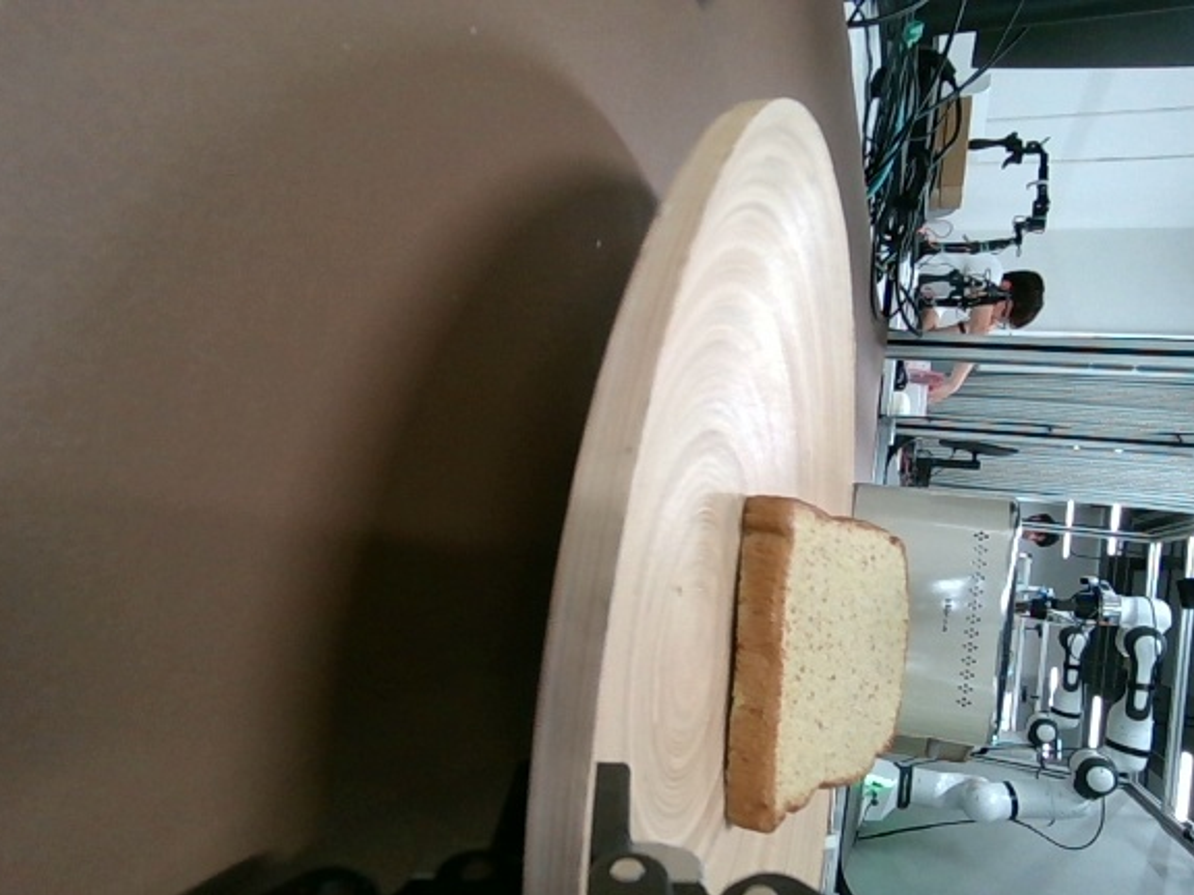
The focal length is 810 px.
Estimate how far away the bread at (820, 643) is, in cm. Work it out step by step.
Physical size ≈ 10.1 cm
Endpoints: (811, 795), (828, 516)
Size in pixels = √((828 − 811)² + (795 − 516)²) = 280 px
Distance = focal length × physical size / size in pixels = 810 × 10.1 / 280 = 29.2 cm
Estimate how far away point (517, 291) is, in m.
0.181
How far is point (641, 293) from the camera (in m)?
0.131
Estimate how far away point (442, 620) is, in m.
0.163
